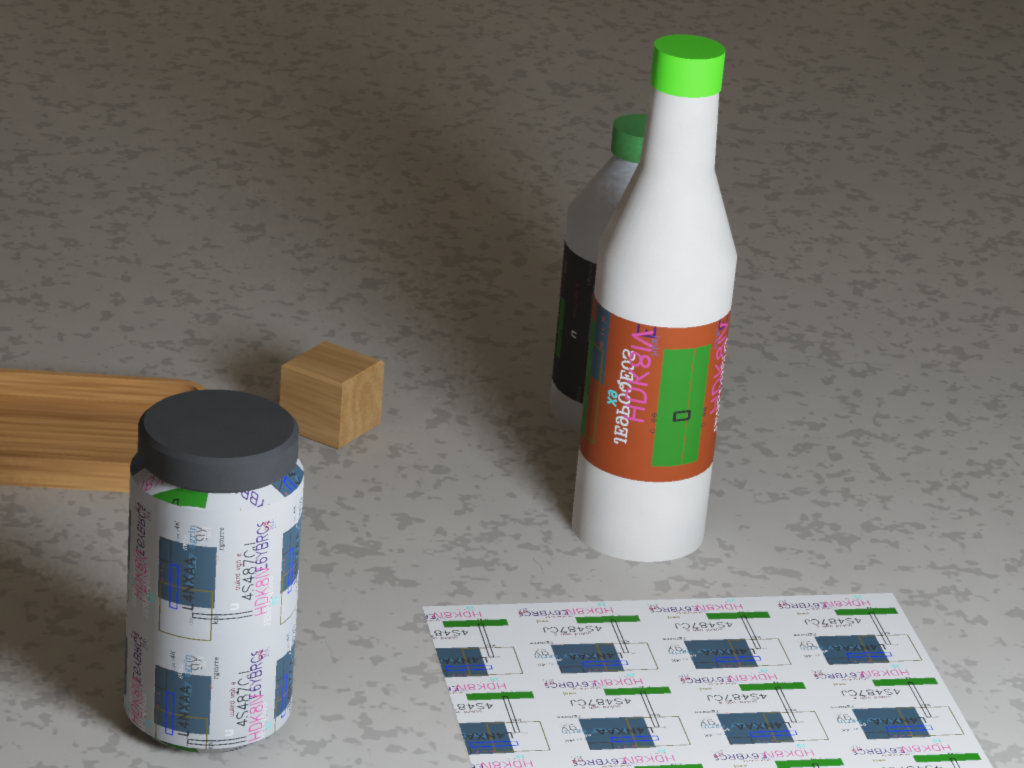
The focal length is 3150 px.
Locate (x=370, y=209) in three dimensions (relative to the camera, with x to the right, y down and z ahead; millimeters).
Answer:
(-78, -96, 1724)

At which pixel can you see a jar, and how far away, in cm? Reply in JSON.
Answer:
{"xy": [212, 570], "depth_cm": 118.6}

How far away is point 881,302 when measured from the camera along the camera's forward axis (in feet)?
5.461

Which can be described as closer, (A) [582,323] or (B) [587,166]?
(A) [582,323]

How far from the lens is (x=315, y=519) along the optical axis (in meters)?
1.405

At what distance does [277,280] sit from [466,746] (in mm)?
443

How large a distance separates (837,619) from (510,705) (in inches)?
6.55

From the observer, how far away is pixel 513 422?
1.506m

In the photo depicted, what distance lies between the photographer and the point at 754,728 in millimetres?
1276

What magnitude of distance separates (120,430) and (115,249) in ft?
0.696

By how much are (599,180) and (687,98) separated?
159 millimetres

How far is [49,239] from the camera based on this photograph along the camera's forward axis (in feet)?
5.430

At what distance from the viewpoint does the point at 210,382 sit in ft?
4.984

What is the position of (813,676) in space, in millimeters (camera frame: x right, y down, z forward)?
(126, 122, 1316)

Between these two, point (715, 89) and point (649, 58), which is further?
point (649, 58)

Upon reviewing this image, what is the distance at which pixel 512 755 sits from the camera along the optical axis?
1244 mm

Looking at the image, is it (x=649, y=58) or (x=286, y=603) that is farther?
(x=649, y=58)

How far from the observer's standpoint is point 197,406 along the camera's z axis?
120.7 centimetres
